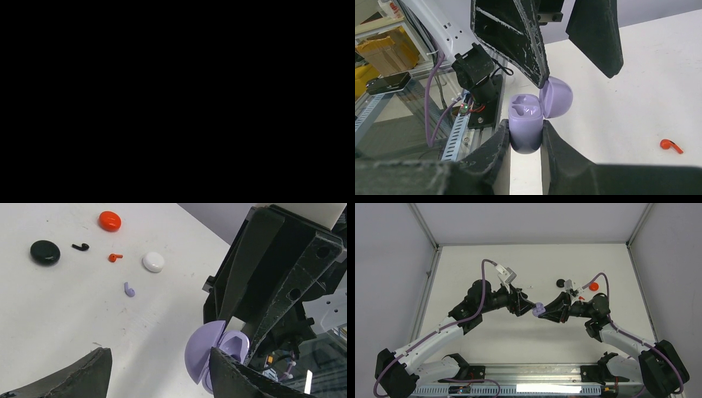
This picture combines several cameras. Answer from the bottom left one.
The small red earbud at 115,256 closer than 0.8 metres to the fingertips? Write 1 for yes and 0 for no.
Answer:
1
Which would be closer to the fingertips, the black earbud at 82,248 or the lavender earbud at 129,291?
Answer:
lavender earbud
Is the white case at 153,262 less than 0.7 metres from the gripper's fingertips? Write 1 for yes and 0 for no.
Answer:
1
